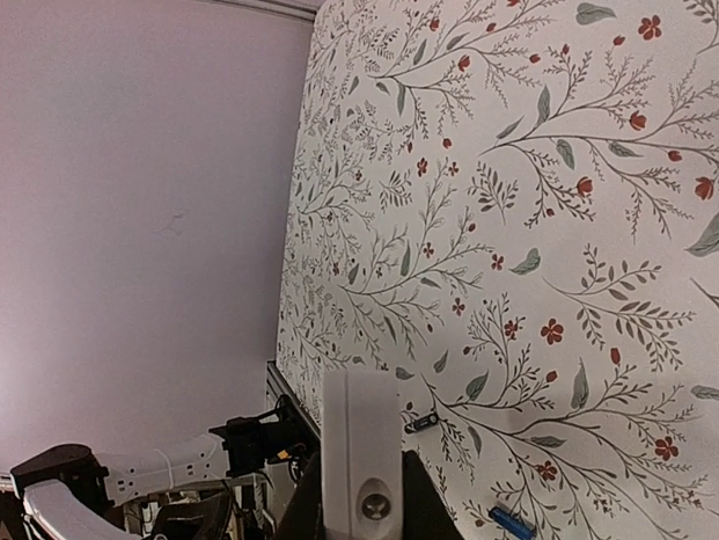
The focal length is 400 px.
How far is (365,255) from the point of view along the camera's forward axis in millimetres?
453

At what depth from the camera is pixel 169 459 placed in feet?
1.477

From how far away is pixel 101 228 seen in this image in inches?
23.80

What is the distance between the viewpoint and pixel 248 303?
76.5 centimetres

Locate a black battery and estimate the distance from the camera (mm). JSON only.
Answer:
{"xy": [422, 424], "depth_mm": 335}

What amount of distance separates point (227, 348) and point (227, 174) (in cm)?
34.3

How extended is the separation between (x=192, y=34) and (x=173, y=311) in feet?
1.739

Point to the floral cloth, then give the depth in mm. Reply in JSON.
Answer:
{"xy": [544, 220], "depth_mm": 239}

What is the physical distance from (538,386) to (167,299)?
66.0 cm

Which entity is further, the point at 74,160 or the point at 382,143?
the point at 74,160

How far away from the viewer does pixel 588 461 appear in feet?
0.642

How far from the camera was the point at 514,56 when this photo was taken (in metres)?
0.253

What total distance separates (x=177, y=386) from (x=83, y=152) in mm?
487

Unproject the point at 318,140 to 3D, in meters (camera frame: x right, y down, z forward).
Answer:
(-0.063, -0.200, 0.591)

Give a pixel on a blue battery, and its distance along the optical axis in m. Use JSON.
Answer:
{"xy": [512, 524], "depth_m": 0.233}

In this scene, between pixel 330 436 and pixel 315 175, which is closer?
pixel 330 436

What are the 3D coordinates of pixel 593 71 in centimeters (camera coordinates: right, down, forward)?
(14.7, -12.4, 19.7)

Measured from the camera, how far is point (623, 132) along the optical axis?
184 millimetres

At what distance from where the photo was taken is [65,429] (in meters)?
0.617

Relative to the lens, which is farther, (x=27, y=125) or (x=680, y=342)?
(x=27, y=125)
